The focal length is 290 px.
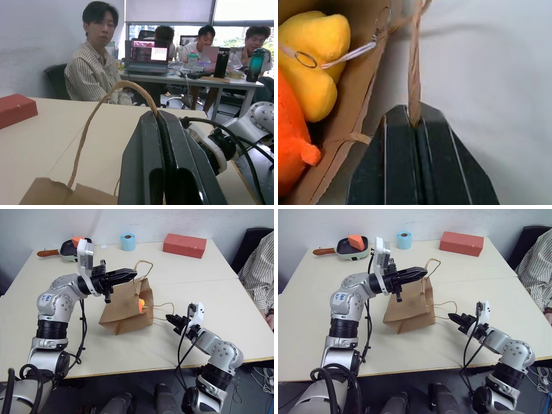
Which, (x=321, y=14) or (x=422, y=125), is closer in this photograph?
(x=422, y=125)

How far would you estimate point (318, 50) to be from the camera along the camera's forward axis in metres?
0.183

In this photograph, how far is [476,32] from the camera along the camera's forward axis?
15.8cm

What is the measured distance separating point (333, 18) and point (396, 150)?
0.147m

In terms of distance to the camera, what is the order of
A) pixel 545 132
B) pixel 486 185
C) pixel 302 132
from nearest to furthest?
pixel 486 185 < pixel 545 132 < pixel 302 132

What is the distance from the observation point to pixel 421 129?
0.073 m

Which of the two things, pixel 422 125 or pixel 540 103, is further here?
pixel 540 103

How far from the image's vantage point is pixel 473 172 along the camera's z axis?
0.065m

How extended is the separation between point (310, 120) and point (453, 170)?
5.56 inches

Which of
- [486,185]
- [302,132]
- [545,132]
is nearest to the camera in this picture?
[486,185]

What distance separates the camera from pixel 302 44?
18.4 cm

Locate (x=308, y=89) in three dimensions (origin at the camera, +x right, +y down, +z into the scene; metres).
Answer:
(-0.068, -0.008, 0.177)

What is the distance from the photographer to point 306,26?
0.186m

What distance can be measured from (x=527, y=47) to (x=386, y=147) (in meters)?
0.096

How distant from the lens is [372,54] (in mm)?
190

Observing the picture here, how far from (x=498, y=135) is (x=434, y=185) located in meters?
0.076

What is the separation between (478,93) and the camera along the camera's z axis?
0.474 ft

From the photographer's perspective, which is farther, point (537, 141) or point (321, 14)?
point (321, 14)

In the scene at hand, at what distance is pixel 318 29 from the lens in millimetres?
183

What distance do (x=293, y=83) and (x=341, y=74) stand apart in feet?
0.129

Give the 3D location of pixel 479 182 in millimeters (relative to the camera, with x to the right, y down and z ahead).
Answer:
(14, 17, 64)

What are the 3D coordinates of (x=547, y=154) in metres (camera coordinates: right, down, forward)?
(0.050, 0.020, 0.115)

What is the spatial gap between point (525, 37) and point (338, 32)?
0.375 ft
